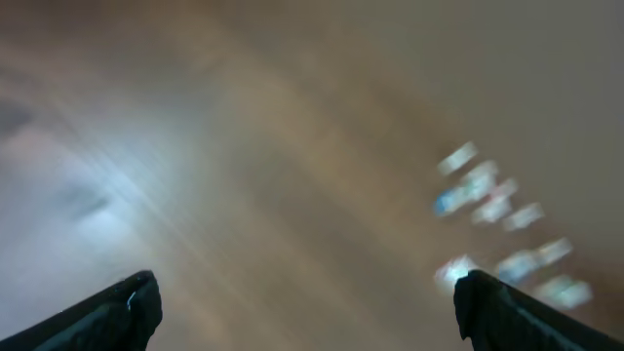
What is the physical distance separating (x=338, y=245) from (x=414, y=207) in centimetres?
20.0

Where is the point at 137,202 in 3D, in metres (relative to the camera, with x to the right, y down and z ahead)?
(-0.211, 0.031, 0.379)

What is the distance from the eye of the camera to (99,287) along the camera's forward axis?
0.323 meters

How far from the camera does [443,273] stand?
1.820 feet

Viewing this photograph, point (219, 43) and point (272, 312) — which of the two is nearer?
point (272, 312)

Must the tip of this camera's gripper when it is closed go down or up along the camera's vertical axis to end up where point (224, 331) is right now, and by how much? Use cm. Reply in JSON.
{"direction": "down", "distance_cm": 14.3}

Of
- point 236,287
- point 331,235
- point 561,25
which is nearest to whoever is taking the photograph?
point 236,287

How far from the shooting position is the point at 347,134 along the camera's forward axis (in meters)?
0.613

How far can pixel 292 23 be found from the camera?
705mm

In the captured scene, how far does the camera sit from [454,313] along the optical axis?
523 mm

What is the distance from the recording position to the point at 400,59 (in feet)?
2.338

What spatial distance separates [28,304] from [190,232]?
158mm

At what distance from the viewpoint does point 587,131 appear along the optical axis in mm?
609

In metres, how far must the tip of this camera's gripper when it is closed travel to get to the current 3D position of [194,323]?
0.311

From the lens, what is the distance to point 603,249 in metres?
0.732

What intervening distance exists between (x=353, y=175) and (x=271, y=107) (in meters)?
0.188

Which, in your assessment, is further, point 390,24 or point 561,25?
point 390,24

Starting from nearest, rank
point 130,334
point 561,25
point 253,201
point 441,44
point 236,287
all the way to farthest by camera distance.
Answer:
point 130,334, point 236,287, point 253,201, point 561,25, point 441,44

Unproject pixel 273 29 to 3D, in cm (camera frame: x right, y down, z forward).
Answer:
(-8.5, -30.9, 66.5)

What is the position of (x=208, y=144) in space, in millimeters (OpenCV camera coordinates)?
(-154, -46, 461)

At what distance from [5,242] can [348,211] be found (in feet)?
1.374

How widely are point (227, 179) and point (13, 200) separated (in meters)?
0.227

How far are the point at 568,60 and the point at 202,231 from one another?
67.8 centimetres

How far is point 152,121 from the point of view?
1.436 feet

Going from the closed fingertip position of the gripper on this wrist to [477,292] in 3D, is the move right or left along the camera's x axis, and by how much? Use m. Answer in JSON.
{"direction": "right", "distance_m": 0.047}

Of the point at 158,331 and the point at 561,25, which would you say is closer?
the point at 158,331

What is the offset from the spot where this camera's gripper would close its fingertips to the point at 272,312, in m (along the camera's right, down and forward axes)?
(-0.050, 0.135, 0.296)
